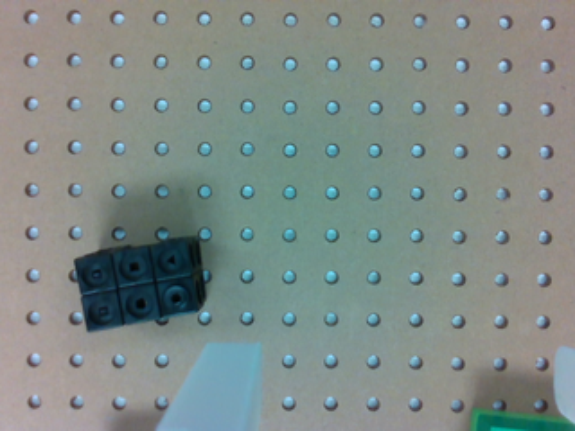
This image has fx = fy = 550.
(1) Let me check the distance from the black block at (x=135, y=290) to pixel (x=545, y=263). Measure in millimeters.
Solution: 237mm
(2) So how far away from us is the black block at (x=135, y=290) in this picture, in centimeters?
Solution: 28.9cm
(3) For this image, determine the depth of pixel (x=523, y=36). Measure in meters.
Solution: 0.326m
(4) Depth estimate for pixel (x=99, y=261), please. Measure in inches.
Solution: 11.4in
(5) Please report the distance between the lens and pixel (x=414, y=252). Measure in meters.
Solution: 0.330m
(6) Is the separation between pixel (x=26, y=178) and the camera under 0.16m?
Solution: no
